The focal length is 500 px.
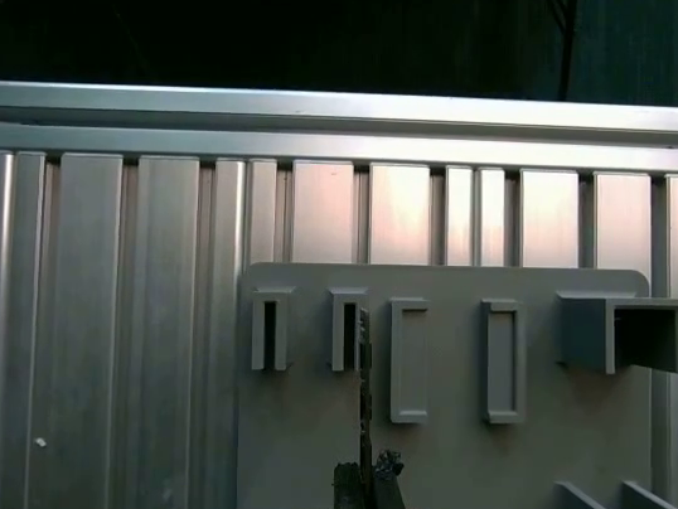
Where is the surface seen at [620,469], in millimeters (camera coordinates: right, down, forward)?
(141, 108, 247)

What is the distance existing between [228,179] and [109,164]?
0.061 metres

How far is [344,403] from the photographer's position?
9.57 inches

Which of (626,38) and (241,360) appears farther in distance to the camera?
(626,38)

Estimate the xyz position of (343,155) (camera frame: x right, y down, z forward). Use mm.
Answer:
(2, -50, 257)

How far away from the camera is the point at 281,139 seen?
0.256 meters

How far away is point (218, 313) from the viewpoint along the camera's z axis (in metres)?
0.249

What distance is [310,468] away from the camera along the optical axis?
240 mm

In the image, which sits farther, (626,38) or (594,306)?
(626,38)

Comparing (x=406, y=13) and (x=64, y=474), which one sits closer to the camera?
(x=64, y=474)

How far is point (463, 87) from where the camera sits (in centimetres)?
111.1

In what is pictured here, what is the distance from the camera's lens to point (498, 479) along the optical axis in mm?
244

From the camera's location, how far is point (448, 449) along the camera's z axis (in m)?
0.243

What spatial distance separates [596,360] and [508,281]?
54mm

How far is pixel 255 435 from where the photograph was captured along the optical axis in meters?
0.240

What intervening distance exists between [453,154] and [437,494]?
17.1cm

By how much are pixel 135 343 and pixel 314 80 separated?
0.950m

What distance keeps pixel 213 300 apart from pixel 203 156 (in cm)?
7.3

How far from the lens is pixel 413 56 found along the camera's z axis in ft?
3.645

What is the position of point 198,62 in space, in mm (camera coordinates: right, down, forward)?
(-304, -416, 1086)

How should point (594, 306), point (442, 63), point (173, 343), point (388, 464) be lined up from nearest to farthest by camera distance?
point (388, 464) < point (594, 306) < point (173, 343) < point (442, 63)

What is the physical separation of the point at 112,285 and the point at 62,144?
3.01 inches

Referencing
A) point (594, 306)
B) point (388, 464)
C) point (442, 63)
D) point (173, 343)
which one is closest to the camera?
point (388, 464)
